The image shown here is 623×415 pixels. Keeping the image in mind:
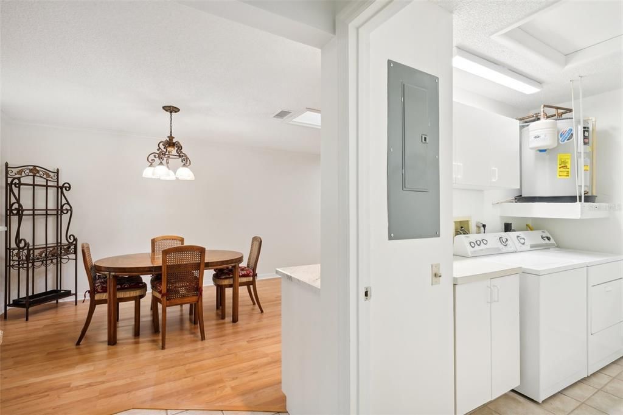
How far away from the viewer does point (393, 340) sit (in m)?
1.49

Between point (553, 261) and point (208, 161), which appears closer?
point (553, 261)

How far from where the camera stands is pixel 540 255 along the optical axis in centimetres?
260

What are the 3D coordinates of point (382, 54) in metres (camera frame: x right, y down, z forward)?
(0.34, -0.72, 1.50)

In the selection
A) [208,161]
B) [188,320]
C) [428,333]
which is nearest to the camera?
[428,333]

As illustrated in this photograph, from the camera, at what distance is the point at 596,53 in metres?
2.37

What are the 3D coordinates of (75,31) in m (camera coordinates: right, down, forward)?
(-1.50, -1.12, 2.02)

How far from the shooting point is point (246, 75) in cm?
269

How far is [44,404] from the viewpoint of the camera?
2.01m

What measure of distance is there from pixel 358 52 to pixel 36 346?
3.61 meters

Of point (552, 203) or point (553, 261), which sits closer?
point (553, 261)

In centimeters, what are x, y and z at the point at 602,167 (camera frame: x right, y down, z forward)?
(276, -38, 302)

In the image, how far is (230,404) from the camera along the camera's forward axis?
6.59ft

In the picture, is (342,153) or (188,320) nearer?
(342,153)

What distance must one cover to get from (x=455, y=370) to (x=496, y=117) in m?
1.97

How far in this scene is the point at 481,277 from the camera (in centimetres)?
181

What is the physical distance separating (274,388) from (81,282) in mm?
3695

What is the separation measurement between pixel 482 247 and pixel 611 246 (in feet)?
4.65

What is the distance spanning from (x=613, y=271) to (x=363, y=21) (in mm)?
2757

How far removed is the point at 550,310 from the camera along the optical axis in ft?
6.61

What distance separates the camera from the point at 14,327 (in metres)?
3.30

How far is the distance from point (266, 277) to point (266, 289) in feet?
2.52

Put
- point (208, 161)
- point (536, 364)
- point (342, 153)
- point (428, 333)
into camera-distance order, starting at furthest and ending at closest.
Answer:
point (208, 161) > point (536, 364) > point (428, 333) > point (342, 153)
